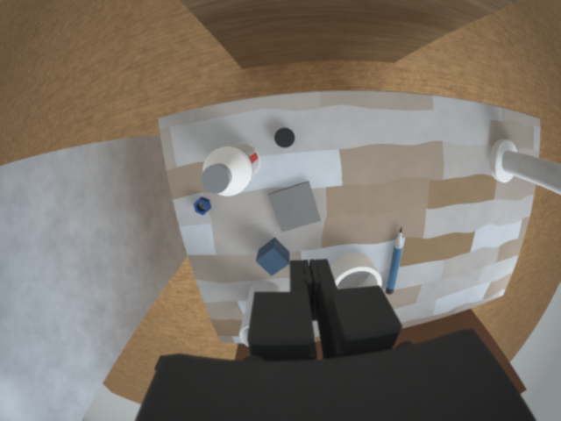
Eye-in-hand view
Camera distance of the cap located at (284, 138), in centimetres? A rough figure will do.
33 centimetres
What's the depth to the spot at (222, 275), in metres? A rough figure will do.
0.43 metres
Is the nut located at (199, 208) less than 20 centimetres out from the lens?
no
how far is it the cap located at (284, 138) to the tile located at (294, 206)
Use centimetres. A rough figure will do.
11 centimetres
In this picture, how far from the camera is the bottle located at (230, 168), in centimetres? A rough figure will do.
24 centimetres
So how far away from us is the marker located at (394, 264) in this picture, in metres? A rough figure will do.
0.39 metres
